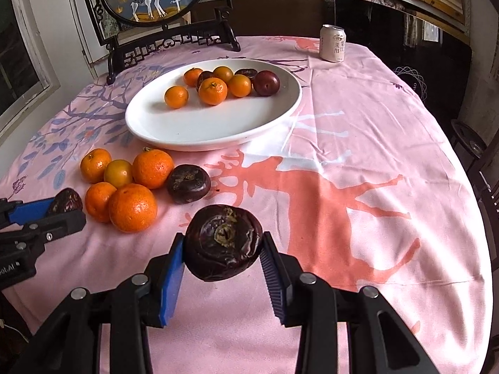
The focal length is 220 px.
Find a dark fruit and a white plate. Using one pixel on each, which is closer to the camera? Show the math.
Dark fruit: at (222, 237), depth: about 10.9 cm
White plate: at (191, 128), depth: about 27.4 cm
Comparison: 10.9 < 27.4
Closer: dark fruit
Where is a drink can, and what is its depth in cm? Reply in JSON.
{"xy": [332, 35], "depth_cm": 36.1}
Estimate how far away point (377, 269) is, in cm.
13.0
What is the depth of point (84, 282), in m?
0.156
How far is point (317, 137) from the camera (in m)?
0.239
